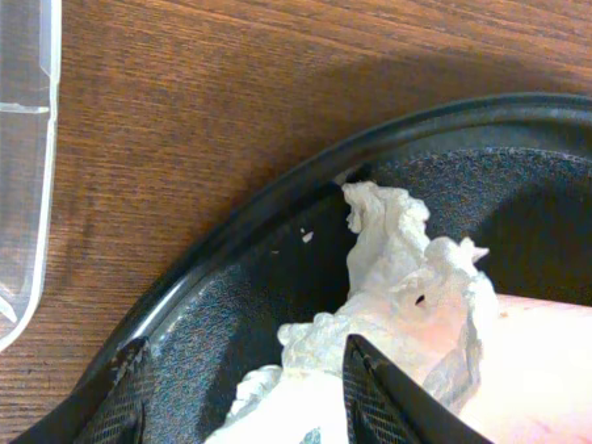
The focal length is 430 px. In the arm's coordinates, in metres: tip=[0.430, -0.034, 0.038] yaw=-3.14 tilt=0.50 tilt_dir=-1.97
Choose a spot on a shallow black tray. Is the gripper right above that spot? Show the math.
Shallow black tray: pixel (534, 170)
Going straight down, the gripper lands at: (219, 310)
Offset right in the image ≈ 0.124 m
Offset up in the image ≈ 0.051 m
Image right, in the arm's axes = (cos(yaw), sin(yaw)) = (cos(-3.14), sin(-3.14)) = (-1.000, -0.002)
Image up, in the arm's axes = (-sin(yaw), cos(yaw)) = (0.002, -1.000)
Move = offset right × image right + offset up × image up = 0.124 × (-1.000, -0.002) + 0.051 × (0.002, -1.000) = (-0.124, -0.051) m
Target = tip + move = (0.430, -0.034) + (-0.124, -0.051) = (0.306, -0.085) m
Length of the move = √((-0.124)² + (-0.051)²) = 0.134 m
Lined up (within 0.02 m)? 0.134 ≥ 0.02, so no
